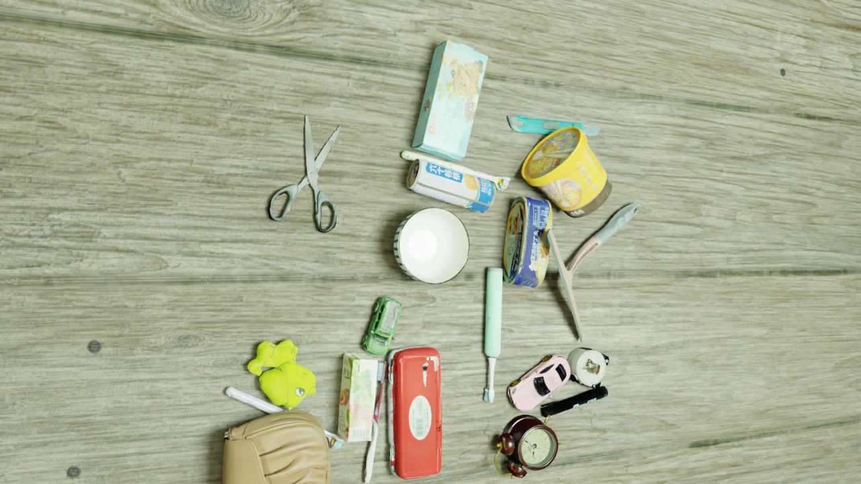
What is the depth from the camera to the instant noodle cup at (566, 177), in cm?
102.5
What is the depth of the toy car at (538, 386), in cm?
104.7
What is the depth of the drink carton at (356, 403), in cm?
91.8
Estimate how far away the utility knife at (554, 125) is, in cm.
106.8
